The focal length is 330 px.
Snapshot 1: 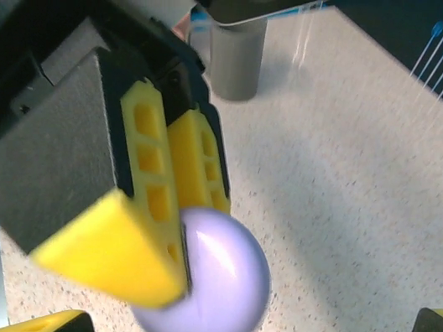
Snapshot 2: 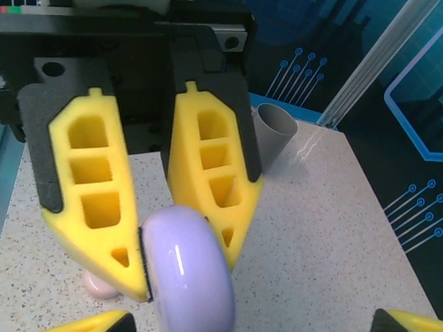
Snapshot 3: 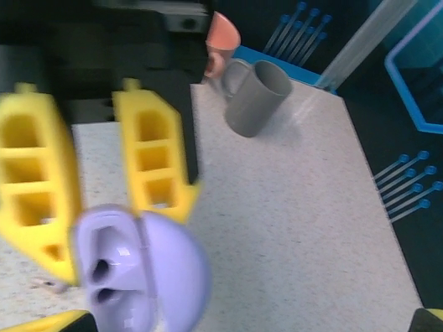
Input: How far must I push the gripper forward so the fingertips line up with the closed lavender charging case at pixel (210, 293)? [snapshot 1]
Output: Close to 0.6cm.
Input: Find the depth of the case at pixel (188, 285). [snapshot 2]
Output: Its depth is about 8.5cm.
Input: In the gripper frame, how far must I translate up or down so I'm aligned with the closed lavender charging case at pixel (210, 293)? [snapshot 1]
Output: Move 0.7cm up.
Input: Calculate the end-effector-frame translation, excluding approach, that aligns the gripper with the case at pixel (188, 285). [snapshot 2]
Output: Jog 1.7cm left and 1.6cm up.
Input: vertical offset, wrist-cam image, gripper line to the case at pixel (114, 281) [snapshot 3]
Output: 0.5cm up.
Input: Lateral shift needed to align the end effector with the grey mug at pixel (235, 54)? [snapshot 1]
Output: For the grey mug at pixel (235, 54): 2.2cm left.
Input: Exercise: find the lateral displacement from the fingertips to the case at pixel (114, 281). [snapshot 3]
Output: 4.4cm left to line up with the case at pixel (114, 281).
